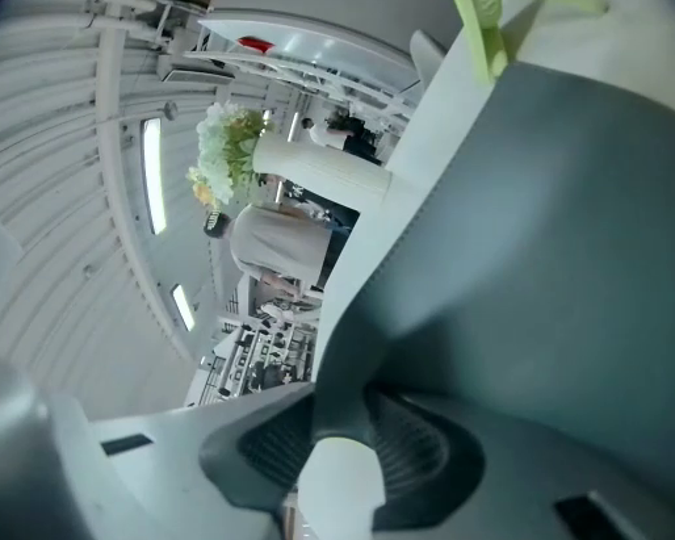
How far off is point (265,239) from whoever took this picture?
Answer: From the viewpoint of this photo, point (265,239) is 45.8 inches away.
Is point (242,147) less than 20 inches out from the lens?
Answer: Yes
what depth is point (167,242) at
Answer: The distance from the camera to point (167,242) is 97.8 inches.
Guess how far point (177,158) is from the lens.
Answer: In this image, the depth of point (177,158) is roughly 82.9 inches.
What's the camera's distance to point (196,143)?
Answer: Along the camera's viewing axis, point (196,143) is 92.3 inches out.
